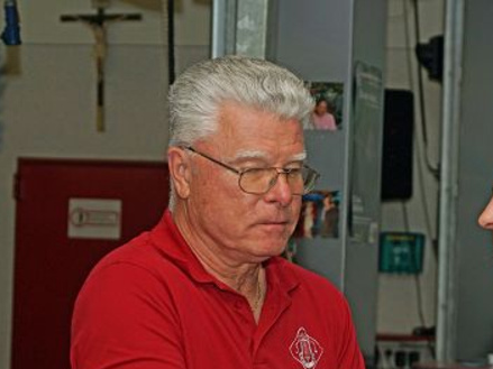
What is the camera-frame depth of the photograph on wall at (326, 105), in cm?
646.5
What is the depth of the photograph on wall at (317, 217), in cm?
664.1
